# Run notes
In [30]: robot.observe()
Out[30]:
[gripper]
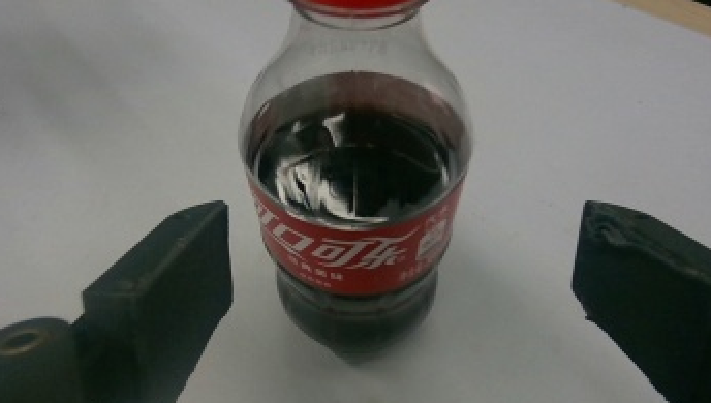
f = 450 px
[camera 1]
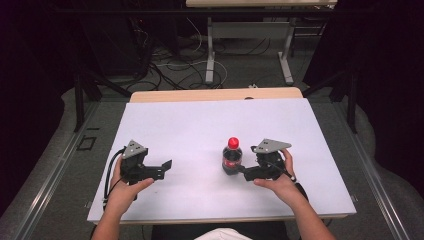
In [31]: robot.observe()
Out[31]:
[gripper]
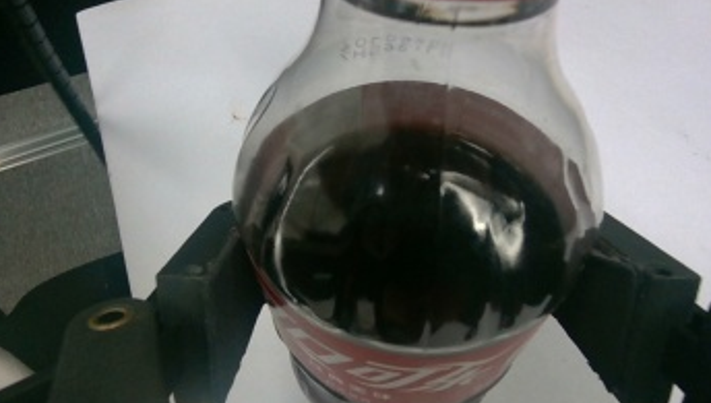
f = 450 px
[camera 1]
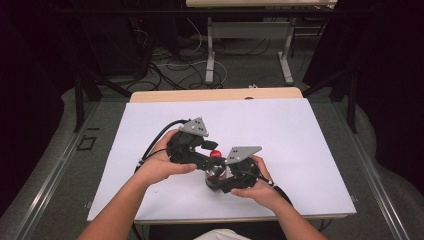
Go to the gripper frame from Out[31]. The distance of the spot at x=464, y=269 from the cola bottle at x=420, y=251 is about 7 mm.
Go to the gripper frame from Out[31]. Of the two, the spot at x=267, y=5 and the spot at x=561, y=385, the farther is the spot at x=267, y=5.
